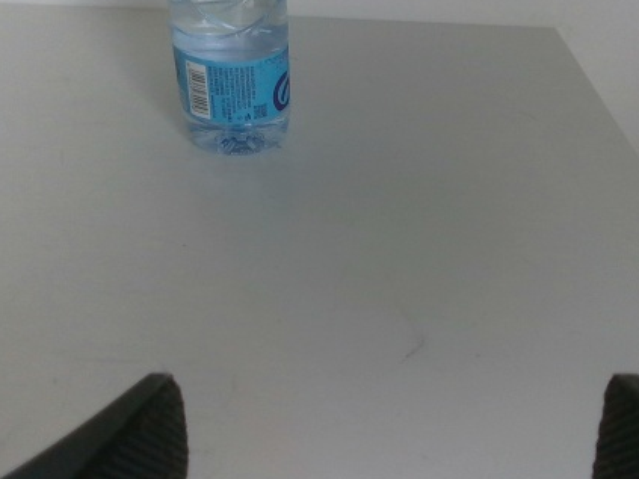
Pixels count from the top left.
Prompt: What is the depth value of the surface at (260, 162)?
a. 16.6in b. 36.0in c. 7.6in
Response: a

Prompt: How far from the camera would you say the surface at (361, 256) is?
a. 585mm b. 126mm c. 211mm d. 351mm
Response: d

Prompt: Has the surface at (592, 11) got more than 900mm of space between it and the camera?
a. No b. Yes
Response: a

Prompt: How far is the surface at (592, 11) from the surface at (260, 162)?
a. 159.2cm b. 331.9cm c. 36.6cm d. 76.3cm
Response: c

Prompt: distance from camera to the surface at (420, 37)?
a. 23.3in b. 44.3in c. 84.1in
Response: a

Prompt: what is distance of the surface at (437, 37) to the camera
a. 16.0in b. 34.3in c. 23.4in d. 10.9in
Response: c

